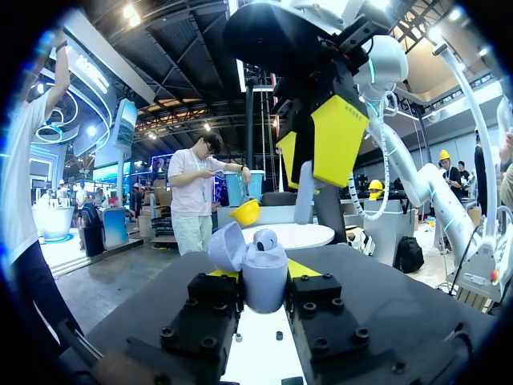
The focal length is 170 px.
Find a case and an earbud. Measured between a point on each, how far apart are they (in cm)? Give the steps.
Case: at (264, 272), depth ≈ 7.9 cm
Earbud: at (303, 195), depth ≈ 7.8 cm
Difference in the image plane ≈ 4.3 cm
Depth difference = 7.9 - 7.8 = 0.1 cm
Straight-line distance = √(difference in the image plane² + depth difference²) = √(4.3² + 0.1²) = 4.3 cm
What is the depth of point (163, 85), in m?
3.677
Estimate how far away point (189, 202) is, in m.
1.144
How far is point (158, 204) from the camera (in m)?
3.236
